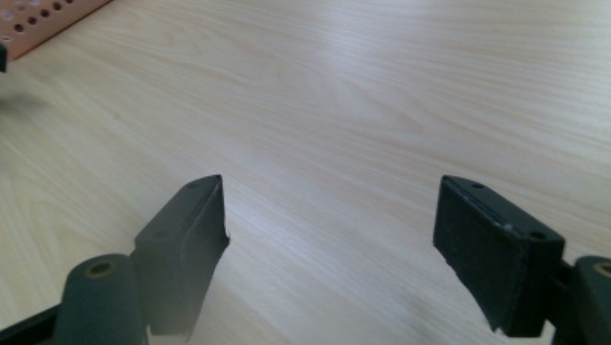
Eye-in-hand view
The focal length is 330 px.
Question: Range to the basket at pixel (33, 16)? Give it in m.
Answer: Close to 0.348 metres.

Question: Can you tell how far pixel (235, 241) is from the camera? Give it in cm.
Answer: About 17.2 centimetres.

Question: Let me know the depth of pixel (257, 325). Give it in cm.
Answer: The depth is 14.4 centimetres.

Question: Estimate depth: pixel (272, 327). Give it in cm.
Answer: 14.3 centimetres from the camera.

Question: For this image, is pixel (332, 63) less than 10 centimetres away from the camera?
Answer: nope

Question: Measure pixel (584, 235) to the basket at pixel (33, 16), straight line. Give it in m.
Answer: approx 0.495 metres

